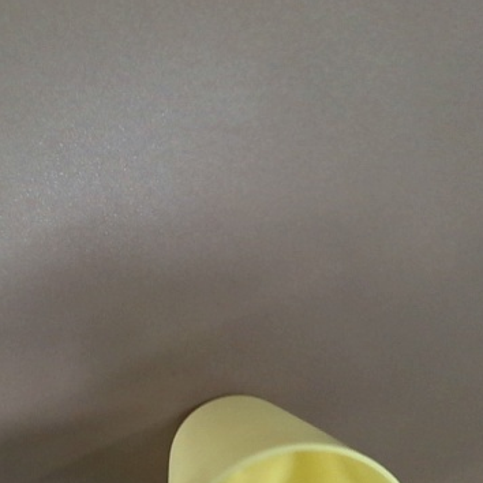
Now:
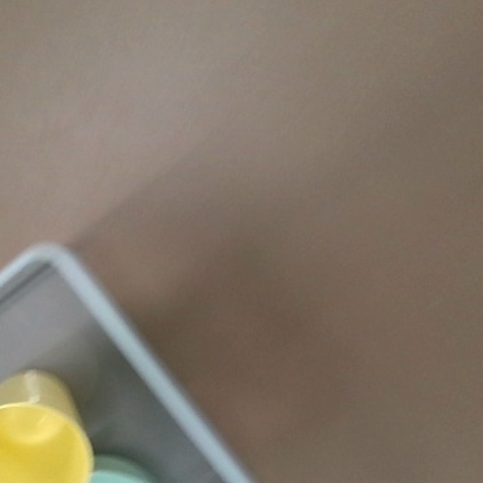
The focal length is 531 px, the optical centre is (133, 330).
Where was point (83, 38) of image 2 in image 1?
out of view
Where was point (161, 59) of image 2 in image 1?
out of view
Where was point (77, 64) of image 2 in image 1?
out of view
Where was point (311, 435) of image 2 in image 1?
out of view
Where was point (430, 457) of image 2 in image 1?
out of view
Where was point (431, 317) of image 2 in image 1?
out of view
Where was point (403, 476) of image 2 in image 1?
out of view
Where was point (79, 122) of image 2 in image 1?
out of view
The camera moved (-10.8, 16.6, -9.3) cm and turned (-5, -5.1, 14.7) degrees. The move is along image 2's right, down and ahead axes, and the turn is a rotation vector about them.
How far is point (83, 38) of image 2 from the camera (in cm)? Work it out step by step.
Same point in image 1: out of view, so can't triangulate
Depth by eye ≈ 31.1 cm
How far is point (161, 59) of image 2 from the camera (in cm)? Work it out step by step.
Same point in image 1: out of view, so can't triangulate
Depth by eye ≈ 31.5 cm
